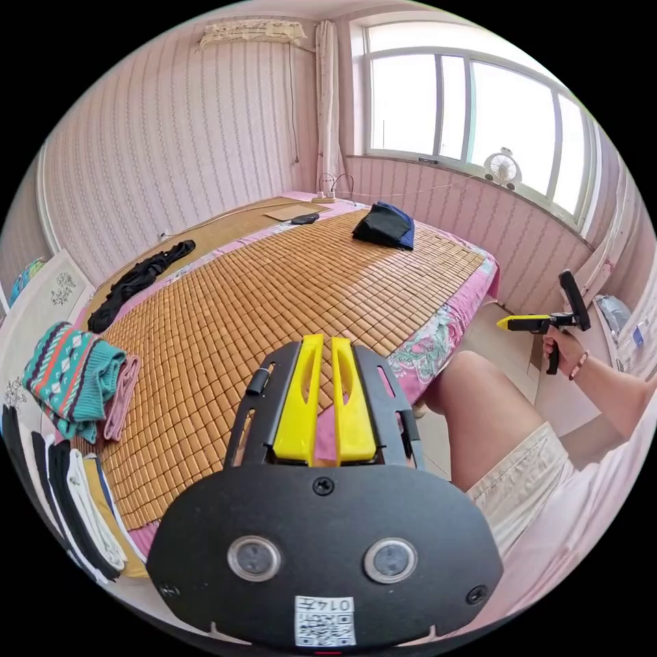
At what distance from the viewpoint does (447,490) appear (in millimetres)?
42

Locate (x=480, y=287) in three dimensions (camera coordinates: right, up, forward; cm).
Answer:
(59.4, 19.1, 62.0)

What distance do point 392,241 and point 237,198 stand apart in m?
1.723

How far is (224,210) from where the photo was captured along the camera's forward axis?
4.984 ft

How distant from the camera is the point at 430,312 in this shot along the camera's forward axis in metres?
0.522

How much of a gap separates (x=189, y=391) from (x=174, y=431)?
105mm

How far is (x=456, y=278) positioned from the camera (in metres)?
0.634

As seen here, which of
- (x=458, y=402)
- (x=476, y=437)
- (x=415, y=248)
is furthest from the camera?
(x=415, y=248)

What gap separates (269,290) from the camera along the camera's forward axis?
619 mm

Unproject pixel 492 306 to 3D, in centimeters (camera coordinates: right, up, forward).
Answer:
(144.7, 25.8, 135.9)

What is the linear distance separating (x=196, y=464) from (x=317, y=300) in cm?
52.1

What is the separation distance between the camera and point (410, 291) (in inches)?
22.88

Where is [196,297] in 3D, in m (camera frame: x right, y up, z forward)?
(-0.516, 0.147, 0.626)

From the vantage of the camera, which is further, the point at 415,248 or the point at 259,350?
the point at 415,248

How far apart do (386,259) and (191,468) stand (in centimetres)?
88.5

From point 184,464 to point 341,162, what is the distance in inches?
101.87

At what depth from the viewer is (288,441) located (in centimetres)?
6.4

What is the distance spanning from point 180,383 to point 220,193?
1.916 m

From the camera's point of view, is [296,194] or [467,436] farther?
[296,194]

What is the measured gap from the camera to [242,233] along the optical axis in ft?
3.320

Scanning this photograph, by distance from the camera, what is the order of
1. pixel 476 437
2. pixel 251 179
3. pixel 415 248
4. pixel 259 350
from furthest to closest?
pixel 251 179, pixel 415 248, pixel 259 350, pixel 476 437

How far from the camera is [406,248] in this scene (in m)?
0.772

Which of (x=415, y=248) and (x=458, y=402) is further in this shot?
(x=415, y=248)
